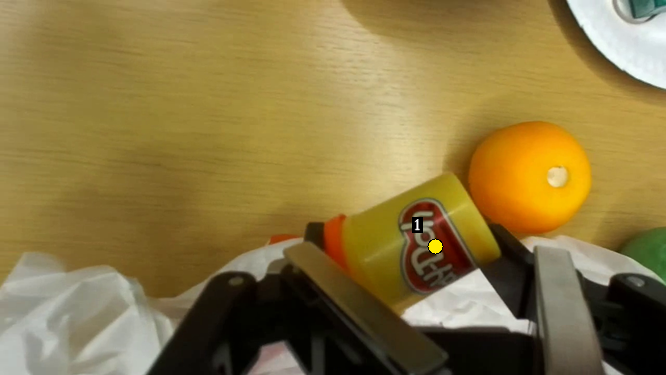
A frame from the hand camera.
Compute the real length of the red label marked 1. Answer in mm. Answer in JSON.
{"answer_mm": 32}
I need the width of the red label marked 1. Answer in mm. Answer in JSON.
{"answer_mm": 21}
